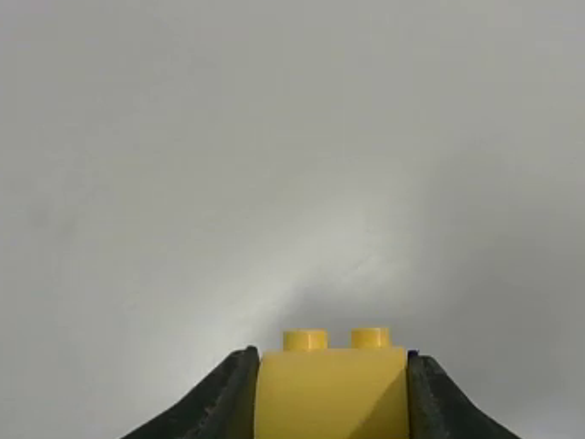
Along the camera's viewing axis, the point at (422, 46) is 53.1 cm out.
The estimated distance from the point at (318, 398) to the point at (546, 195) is 42.2 cm.
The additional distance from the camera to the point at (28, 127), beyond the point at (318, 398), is 28.8 cm.
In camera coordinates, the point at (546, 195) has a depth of 50.8 cm.
